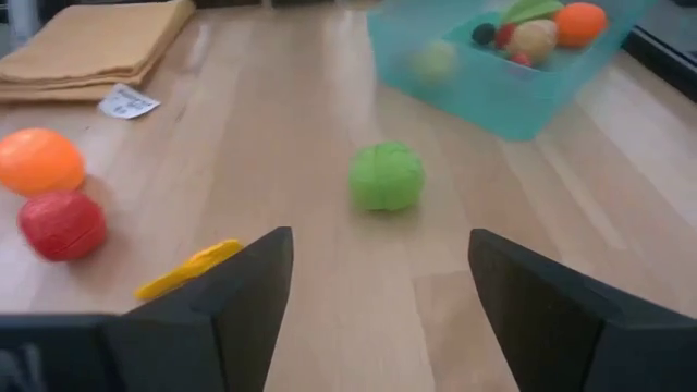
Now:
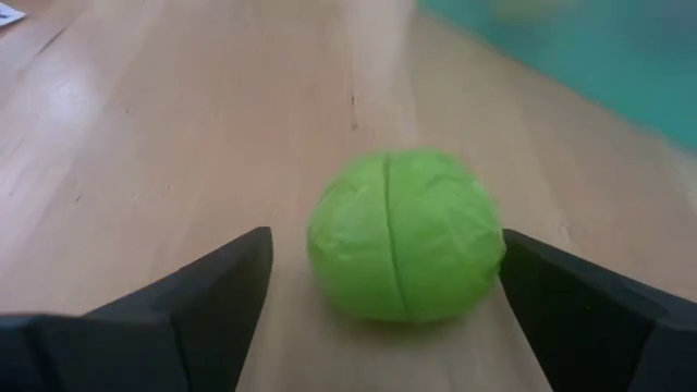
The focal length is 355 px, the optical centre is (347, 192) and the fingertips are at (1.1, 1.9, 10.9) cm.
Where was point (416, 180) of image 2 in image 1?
[386, 151]
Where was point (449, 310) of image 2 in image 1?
[401, 203]
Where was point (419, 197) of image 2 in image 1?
[387, 156]
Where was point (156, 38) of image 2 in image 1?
[237, 109]
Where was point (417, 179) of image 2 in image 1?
[386, 151]
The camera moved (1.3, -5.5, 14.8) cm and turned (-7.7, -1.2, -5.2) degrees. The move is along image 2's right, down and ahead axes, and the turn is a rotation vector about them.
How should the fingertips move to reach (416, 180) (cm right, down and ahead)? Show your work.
Match in image 1: (386, 151)
Lens distortion: small
Corrected for the turn = (386, 151) rotated by (7.7, 1.2, 5.2) degrees = (400, 106)
Disparity in y = 106 - 180 = -74 px
Pixels from centre = 106 - 192 = -86 px
Depth = (focal length * move down - pixels from centre * move ahead) / disparity = (355 * (-5.5) - (-86) * 14.8) / (-74) = (-1952.5 - (-1272.8)) / (-74) = -679.7 / (-74) = 9.2 cm
Right of the camera = (x - centre x) * depth / focal length = (416 - 347) * 9.2 / 355 = 1.8 cm
Down from the camera = (y - centre y) * depth / focal length = (180 - 192) * 9.2 / 355 = -0.3 cm
From the fingertips = (right, down, depth) - fingertips = (1.8, -0.3, 9.2) - (1.1, 1.9, 10.9) = (0.7, -2.2, -1.7) cm
Between the fingers? no
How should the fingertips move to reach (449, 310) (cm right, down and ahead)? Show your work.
Match in image 1: (401, 203)
Lens distortion: small
Corrected for the turn = (401, 203) rotated by (7.7, 1.2, 5.2) degrees = (410, 160)
Disparity in y = 160 - 310 = -150 px
Pixels from centre = 160 - 192 = -32 px
Depth = (focal length * move down - pixels from centre * move ahead) / disparity = (355 * (-5.5) - (-32) * 14.8) / (-150) = (-1952.5 - (-473.6)) / (-150) = -1478.9 / (-150) = 9.9 cm
Right of the camera = (x - centre x) * depth / focal length = (449 - 347) * 9.9 / 355 = 2.8 cm
Down from the camera = (y - centre y) * depth / focal length = (310 - 192) * 9.9 / 355 = 3.3 cm
From the fingertips = (right, down, depth) - fingertips = (2.8, 3.3, 9.9) - (1.1, 1.9, 10.9) = (1.7, 1.4, -1.0) cm
Between the fingers? maybe
